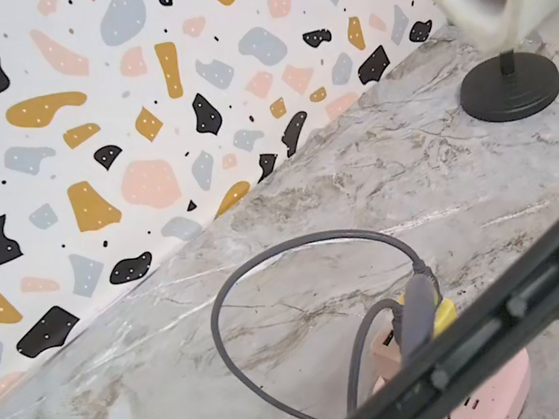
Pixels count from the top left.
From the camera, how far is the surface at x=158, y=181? about 65.6 cm
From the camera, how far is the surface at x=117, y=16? about 59.4 cm
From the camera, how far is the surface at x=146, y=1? about 60.4 cm
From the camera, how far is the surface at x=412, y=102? about 69.6 cm
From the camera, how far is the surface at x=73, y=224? about 61.9 cm
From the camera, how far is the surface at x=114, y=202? about 63.5 cm
